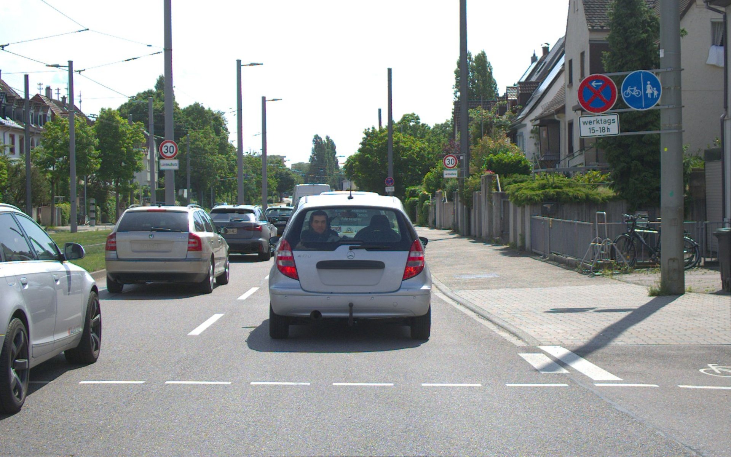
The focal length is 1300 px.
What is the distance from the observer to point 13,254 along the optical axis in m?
9.74

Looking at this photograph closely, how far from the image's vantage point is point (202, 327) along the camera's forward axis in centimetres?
1557

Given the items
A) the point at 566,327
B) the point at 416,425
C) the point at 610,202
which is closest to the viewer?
the point at 416,425

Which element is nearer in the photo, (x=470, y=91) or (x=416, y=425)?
(x=416, y=425)

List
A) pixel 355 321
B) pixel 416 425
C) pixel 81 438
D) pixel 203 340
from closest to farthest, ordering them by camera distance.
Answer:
1. pixel 81 438
2. pixel 416 425
3. pixel 355 321
4. pixel 203 340

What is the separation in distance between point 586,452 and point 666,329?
24.3 ft

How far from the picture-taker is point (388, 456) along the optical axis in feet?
26.0

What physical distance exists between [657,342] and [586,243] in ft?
46.6

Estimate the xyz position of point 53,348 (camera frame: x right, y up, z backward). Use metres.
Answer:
(-2.39, -0.95, -10.07)

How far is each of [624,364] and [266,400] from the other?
400 centimetres

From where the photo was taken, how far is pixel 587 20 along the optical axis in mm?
54138

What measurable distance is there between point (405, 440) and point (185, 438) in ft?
4.64

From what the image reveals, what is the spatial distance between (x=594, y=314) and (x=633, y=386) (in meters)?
6.24

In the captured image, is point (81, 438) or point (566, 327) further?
point (566, 327)

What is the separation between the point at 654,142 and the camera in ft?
114

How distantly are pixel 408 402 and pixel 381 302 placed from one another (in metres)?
3.42

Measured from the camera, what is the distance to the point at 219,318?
16.8m

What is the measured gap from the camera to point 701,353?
13.5 metres

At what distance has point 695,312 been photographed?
1695cm

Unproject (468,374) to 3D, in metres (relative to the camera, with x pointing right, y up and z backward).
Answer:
(0.94, -1.33, -11.63)

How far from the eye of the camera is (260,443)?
8.27 metres

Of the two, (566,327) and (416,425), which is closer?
(416,425)

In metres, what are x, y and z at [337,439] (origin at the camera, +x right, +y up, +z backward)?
(-0.17, -1.40, -8.51)
